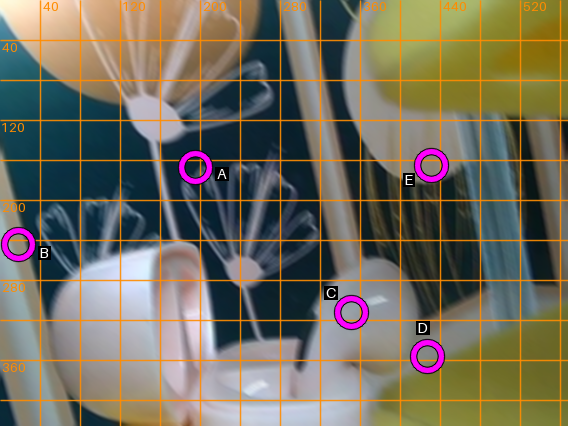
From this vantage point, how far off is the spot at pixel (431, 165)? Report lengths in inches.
The camera is 31.1 in from the spot at pixel (431, 165).
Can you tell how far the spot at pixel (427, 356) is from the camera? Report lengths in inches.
Around 30.3 in.
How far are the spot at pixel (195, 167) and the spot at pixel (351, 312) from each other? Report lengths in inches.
roughly 20.6 in
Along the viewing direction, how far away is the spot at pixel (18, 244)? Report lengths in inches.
It's about 19.5 in away.
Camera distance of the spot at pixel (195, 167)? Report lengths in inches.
It's about 23.3 in away.
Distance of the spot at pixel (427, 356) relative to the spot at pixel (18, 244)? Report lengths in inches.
Just about 19.7 in.
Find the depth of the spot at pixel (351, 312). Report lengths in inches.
3.1 in, roughly.
